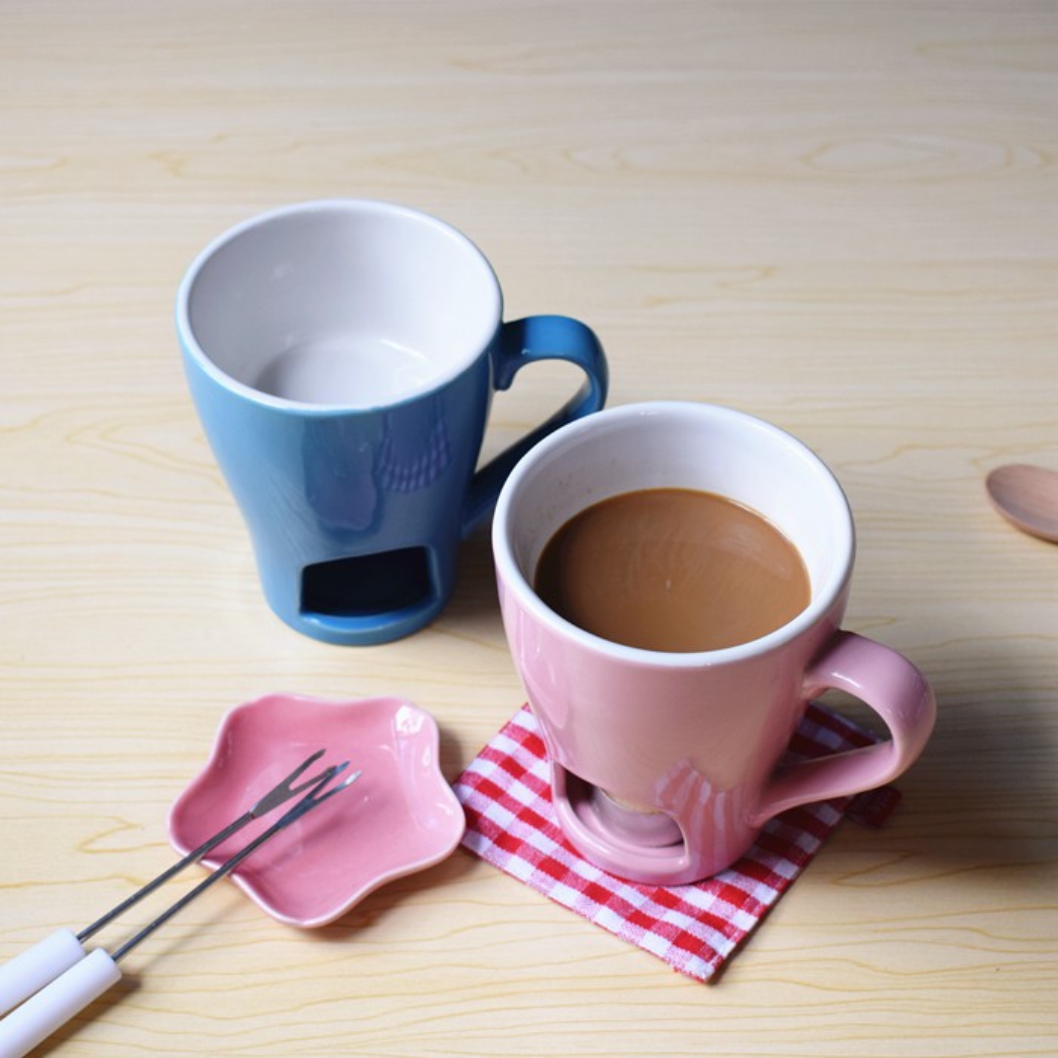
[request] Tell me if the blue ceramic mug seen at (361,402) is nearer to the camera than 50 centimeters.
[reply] no
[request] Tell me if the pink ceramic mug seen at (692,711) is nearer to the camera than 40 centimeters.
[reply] no
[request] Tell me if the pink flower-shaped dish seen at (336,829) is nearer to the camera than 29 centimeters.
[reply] no
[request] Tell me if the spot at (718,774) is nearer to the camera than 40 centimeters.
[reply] no
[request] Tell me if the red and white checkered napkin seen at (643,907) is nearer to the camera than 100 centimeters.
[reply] yes
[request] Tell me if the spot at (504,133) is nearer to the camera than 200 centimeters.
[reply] yes
